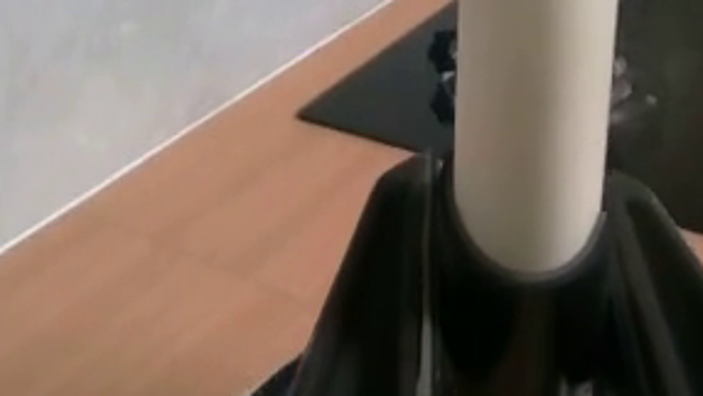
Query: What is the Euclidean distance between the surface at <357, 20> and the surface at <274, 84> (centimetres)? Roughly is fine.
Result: 17
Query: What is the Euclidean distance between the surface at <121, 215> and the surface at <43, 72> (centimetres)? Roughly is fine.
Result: 12
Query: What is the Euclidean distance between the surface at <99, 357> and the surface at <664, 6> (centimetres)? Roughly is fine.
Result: 67
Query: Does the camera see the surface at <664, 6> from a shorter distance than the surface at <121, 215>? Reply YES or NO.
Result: NO
